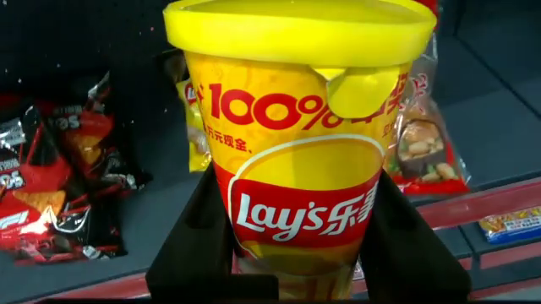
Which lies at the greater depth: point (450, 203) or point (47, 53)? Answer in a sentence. Comparing point (47, 53) and point (450, 203), the more distant object is point (47, 53).
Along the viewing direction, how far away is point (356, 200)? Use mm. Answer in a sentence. From the lens, point (356, 200) is about 68 millimetres away.
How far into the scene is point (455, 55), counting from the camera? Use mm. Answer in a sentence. The estimated depth of point (455, 55) from the camera is 422 millimetres.
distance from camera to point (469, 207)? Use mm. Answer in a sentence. From where the picture was taken, point (469, 207) is about 304 millimetres away.
